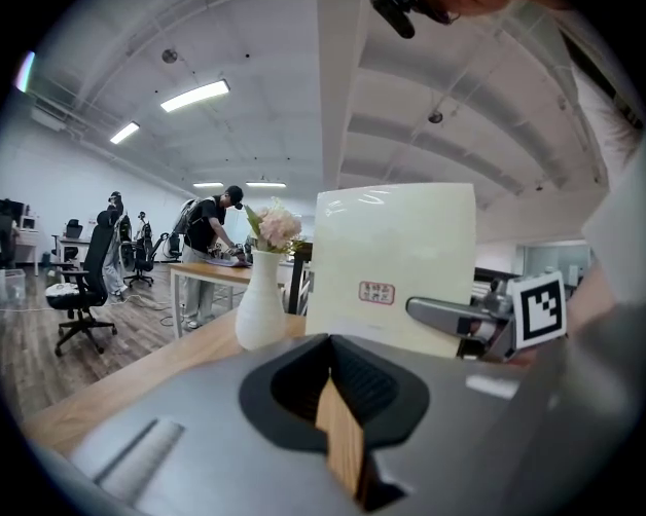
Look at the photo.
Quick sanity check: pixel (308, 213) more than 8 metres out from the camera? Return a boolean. False
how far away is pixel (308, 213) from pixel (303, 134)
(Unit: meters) ~2.47 metres
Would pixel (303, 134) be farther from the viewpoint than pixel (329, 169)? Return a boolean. True
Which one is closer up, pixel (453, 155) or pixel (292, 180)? pixel (453, 155)
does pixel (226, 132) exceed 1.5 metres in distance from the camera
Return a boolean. True
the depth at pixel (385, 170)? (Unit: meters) I'd estimate 3.75 metres.
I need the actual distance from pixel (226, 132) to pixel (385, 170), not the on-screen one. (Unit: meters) I'd say 4.12 metres.
